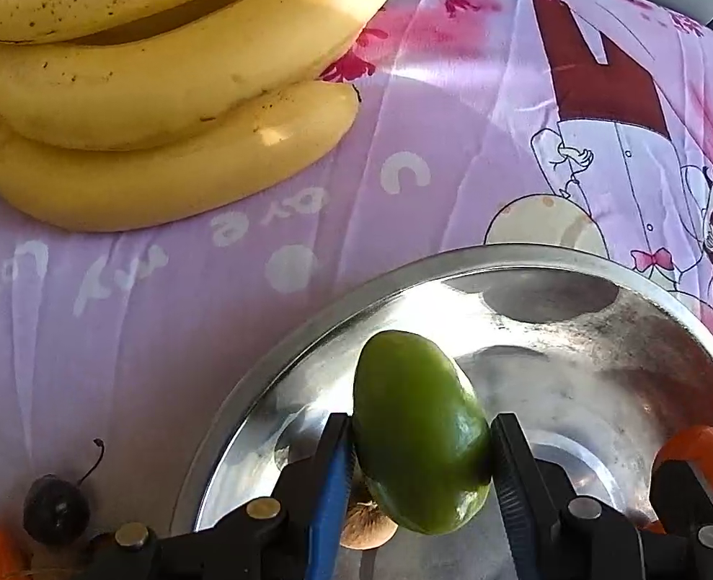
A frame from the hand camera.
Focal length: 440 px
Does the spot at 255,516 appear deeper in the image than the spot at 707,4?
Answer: nope
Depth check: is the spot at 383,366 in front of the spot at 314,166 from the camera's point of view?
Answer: yep
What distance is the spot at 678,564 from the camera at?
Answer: It's 5.4 centimetres away.
